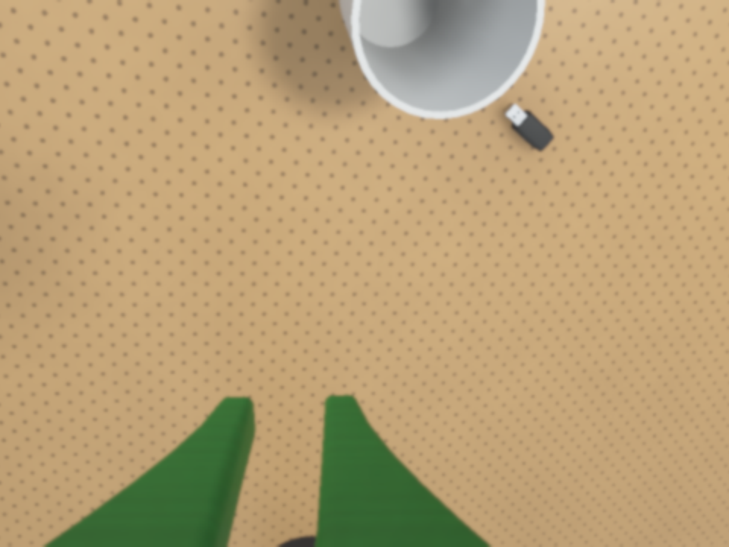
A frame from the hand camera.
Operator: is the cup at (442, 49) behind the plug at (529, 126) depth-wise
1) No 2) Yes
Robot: 1)
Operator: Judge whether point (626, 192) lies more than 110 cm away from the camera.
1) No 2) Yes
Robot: 1)
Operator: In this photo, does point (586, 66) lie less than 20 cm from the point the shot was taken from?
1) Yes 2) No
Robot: 2)
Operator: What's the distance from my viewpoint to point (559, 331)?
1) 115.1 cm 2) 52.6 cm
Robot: 2)
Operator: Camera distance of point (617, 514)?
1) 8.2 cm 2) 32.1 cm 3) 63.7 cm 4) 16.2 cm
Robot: 3)
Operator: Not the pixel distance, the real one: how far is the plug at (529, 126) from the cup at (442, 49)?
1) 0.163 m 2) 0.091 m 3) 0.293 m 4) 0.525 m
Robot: 2)
